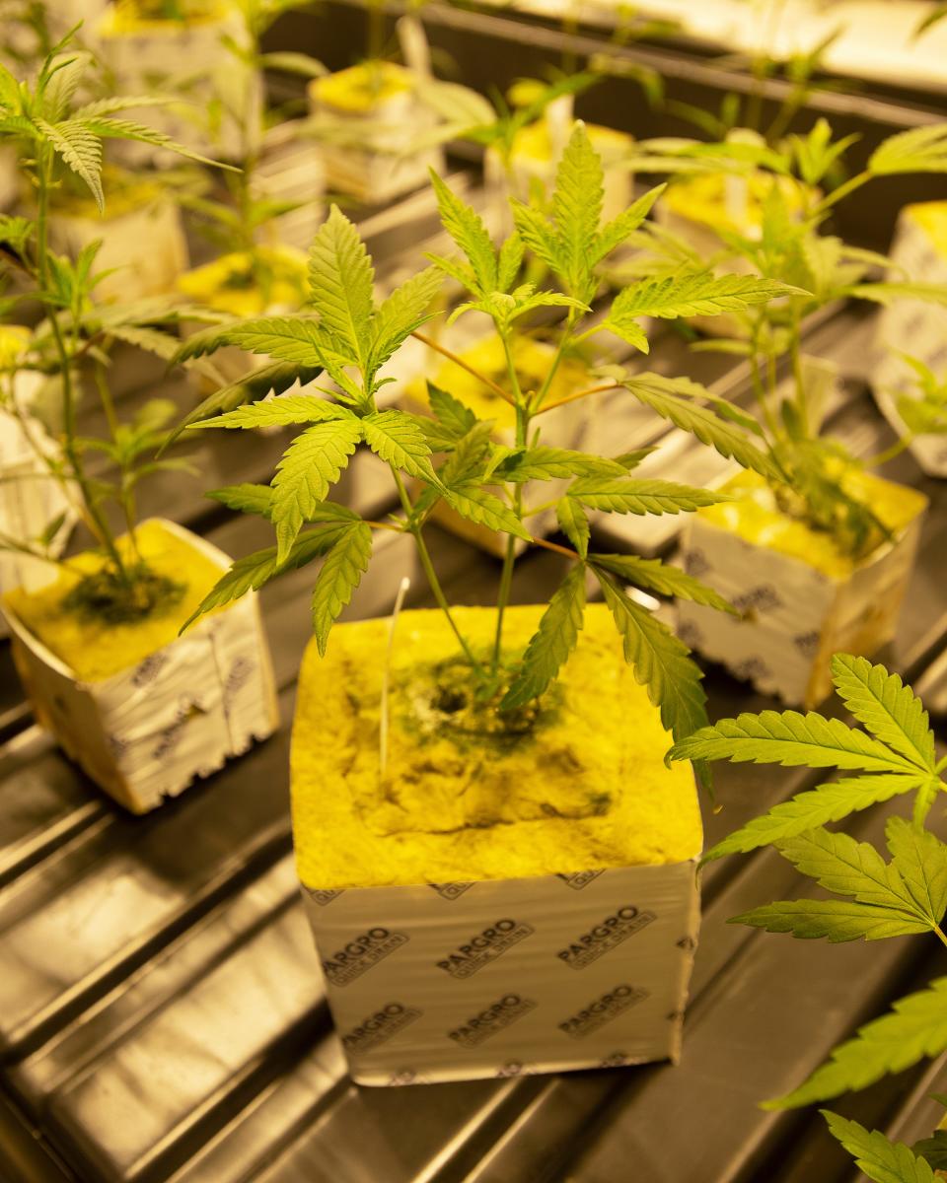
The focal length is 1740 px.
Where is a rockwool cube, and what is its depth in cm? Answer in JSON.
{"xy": [515, 846], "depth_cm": 48.2}
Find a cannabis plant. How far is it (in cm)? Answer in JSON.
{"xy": [468, 443], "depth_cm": 43.9}
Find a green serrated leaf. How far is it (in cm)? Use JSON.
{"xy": [789, 744], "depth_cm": 39.0}
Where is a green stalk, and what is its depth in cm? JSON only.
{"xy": [65, 372], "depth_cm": 51.5}
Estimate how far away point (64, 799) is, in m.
0.619
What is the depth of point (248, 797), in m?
0.617
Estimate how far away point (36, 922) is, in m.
0.579
